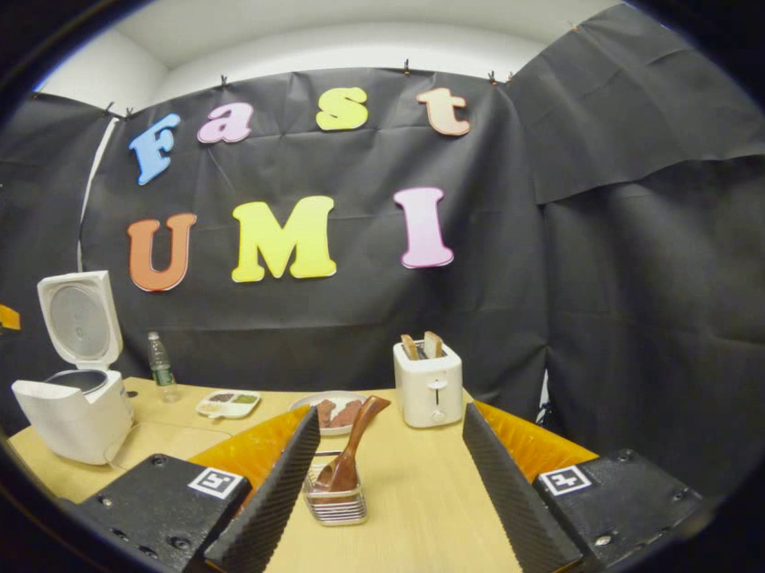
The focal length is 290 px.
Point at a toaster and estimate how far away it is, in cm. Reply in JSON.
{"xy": [428, 378], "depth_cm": 55.5}
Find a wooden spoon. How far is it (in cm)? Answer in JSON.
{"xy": [339, 474], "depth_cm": 31.1}
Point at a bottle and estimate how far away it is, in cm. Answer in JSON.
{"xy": [157, 354], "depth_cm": 62.3}
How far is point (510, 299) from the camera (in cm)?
96.7
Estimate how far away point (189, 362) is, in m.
0.903
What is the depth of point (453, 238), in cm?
97.7
